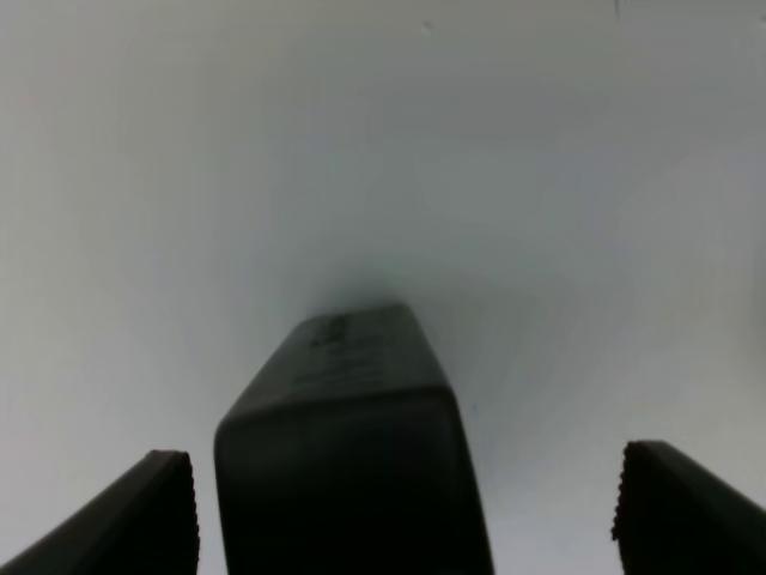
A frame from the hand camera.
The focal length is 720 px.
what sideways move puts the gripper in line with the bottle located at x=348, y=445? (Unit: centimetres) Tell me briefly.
Just about 0.9 cm to the left.

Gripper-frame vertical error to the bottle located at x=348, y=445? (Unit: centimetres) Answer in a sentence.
It's 1.8 cm up.

